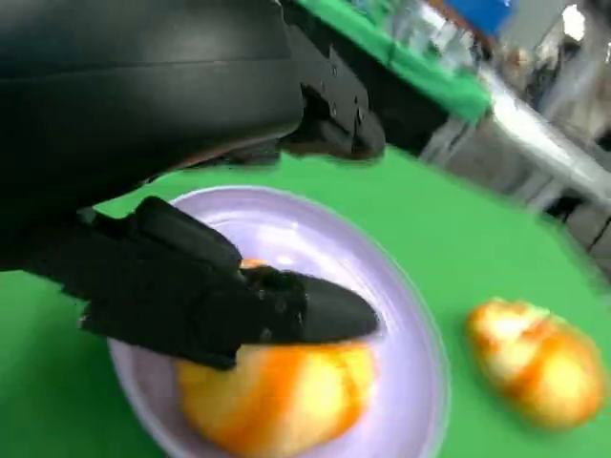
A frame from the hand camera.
Question: Which one is closer to the lens, point (x=369, y=74) or point (x=422, y=392), in this image?
Options: point (x=369, y=74) | point (x=422, y=392)
Answer: point (x=422, y=392)

Question: Looking at this photo, is point (x=369, y=287) farther from the camera than point (x=528, y=132)?
Options: No | Yes
Answer: No

Question: Which has the lower depth value, point (x=408, y=238) or point (x=461, y=421)?
Options: point (x=408, y=238) | point (x=461, y=421)
Answer: point (x=461, y=421)

Question: From where this photo was taken, how far away is point (x=454, y=418)?
Options: 8.1 cm | 24.2 cm | 16.8 cm | 11.6 cm
Answer: 24.2 cm

Question: Estimate the distance that separates point (x=461, y=421) and point (x=454, y=418). Measure in cm.
Answer: 0.6 cm

